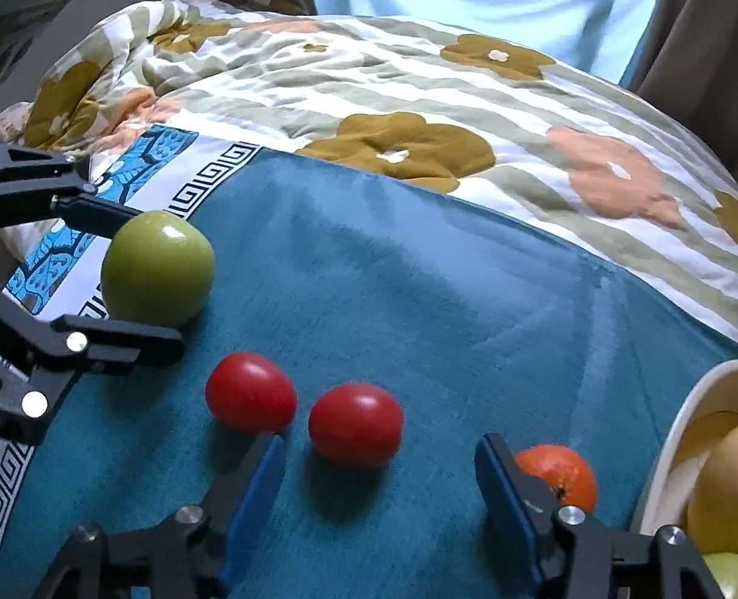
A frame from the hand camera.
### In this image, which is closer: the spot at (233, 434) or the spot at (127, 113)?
spot at (233, 434)

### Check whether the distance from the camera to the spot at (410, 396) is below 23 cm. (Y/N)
Y

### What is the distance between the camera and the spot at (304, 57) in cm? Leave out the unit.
73.0

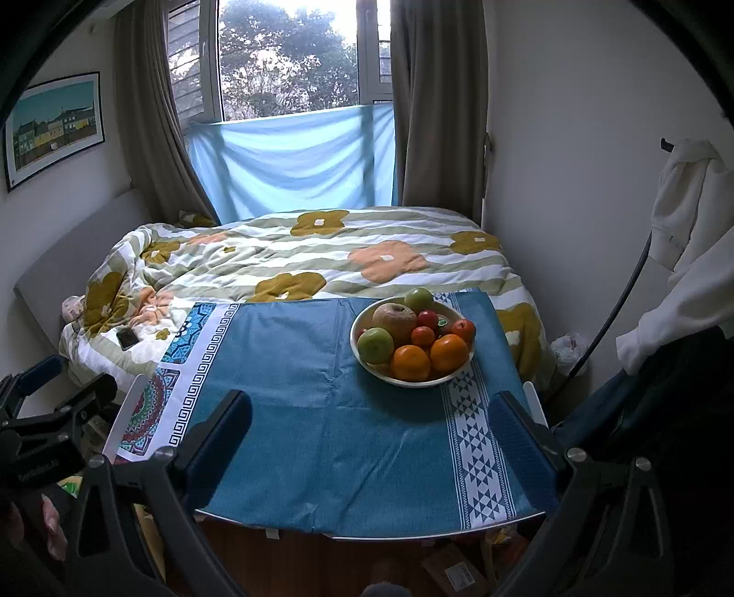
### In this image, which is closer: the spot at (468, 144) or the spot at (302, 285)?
spot at (302, 285)

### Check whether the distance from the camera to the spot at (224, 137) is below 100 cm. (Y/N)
N

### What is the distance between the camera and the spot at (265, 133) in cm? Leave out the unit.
135.4

